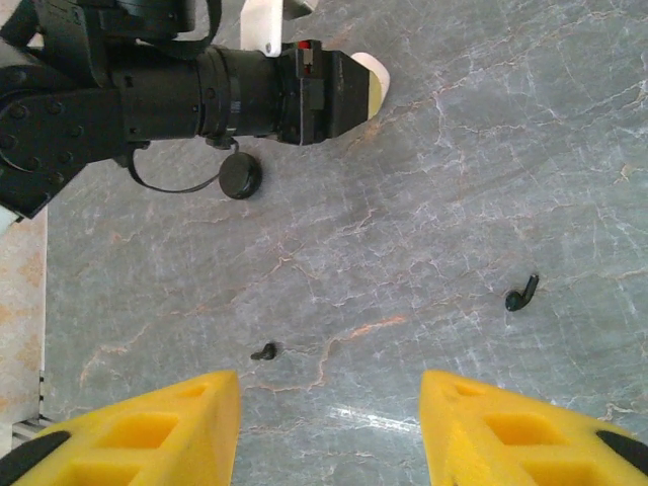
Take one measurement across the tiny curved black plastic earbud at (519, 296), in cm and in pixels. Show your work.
Actual span ≈ 2.8 cm
Edge pixels: (506, 307), (537, 284)
Span in pixels = √((537 - 506)² + (307 - 284)²) = 39 px
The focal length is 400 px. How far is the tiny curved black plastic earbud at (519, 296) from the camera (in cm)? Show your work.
Depth = focal length × actual span / span in pixels = 400 × 2.8 / 39 = 28.7 cm
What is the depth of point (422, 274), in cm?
33.1
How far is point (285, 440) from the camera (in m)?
0.391
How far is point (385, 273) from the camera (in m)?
0.347
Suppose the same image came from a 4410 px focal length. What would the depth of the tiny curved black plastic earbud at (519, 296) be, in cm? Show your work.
Depth = focal length × actual span / span in pixels = 4410 × 2.8 / 39 = 316.6 cm
